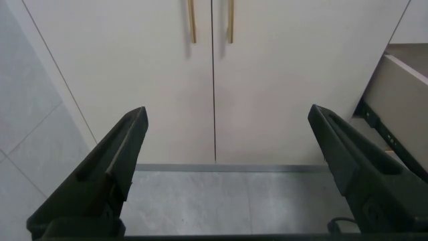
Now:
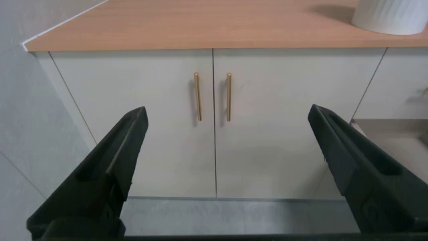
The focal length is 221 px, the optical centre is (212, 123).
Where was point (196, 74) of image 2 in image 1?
out of view
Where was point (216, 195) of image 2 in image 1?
[215, 161]
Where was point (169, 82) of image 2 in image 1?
out of view
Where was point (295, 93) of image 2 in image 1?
[317, 1]
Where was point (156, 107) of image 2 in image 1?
[140, 26]
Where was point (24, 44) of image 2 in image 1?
out of view
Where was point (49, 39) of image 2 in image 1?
out of view
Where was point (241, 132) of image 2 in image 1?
[246, 65]
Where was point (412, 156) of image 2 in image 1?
out of view
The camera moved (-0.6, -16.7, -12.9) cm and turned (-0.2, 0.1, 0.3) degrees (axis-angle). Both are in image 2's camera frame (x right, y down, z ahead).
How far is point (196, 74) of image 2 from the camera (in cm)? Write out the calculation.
Same point in image 1: out of view, so can't triangulate
Depth by eye ≈ 50.5 cm
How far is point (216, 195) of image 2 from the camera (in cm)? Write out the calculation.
Same point in image 1: (215, 161)
Lens distortion: small
With the camera's turn undone = (215, 161) rotated by (0.2, -0.1, -0.3) degrees = (215, 160)
Parallax in y = 160 − 195 = -35 px
Pixels from centre = 160 − 123 = 37 px
Depth = (focal length × move down − pixels from centre × move ahead) / parallax = (221 × (-16.7) − 37 × (-12.9)) / (-35) = (-3690.7 − (-477.3)) / (-35) = -3213.4 / (-35) = 91.8 cm
